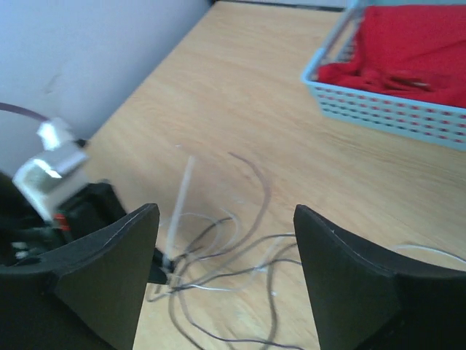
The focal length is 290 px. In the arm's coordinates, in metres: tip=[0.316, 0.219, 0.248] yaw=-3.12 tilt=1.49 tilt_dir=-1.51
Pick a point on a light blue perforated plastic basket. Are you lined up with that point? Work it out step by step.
Light blue perforated plastic basket: pixel (432, 123)
Where the gripper would land if lowered straight down: (326, 297)
Error right in the picture ≈ 0.156 m
Error up in the picture ≈ 0.157 m
Picture right, in the arm's axes = (cos(yaw), sin(yaw)) = (cos(-3.12), sin(-3.12)) = (-1.000, -0.022)
Picture up, in the arm's axes = (-sin(yaw), cos(yaw)) = (0.022, -1.000)
Move = error right · picture right + error up · picture up = 0.156 · (-1.000, -0.022) + 0.157 · (0.022, -1.000) = (-0.153, -0.160) m
Goal = tip + move = (0.316, 0.219) + (-0.153, -0.160) = (0.163, 0.059) m
Distance to move = √((-0.153)² + (-0.160)²) = 0.221 m
Lined up (within 0.02 m)? 0.221 ≥ 0.02, so no
